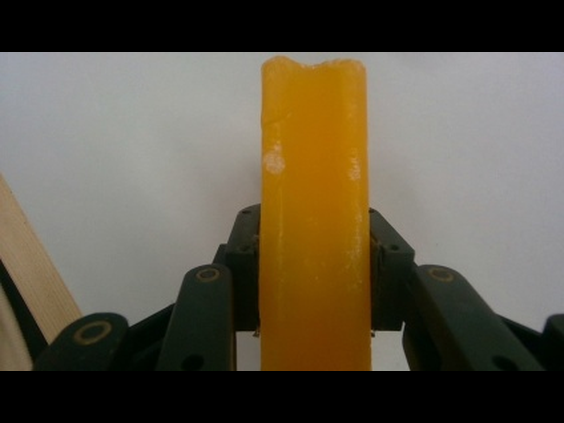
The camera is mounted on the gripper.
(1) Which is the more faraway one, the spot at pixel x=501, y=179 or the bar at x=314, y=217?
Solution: The spot at pixel x=501, y=179
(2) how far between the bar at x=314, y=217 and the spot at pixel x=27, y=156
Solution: 179mm
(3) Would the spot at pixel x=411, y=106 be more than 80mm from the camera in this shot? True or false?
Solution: True
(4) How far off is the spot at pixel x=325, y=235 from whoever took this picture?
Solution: 79mm
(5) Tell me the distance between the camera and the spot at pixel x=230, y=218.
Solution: 169mm
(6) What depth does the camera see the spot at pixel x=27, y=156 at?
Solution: 164mm
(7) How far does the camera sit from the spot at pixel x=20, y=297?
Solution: 153mm
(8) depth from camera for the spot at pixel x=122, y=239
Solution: 162mm
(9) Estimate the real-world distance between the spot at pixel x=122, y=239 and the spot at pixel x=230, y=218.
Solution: 61mm
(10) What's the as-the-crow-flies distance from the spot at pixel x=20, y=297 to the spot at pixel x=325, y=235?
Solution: 173mm
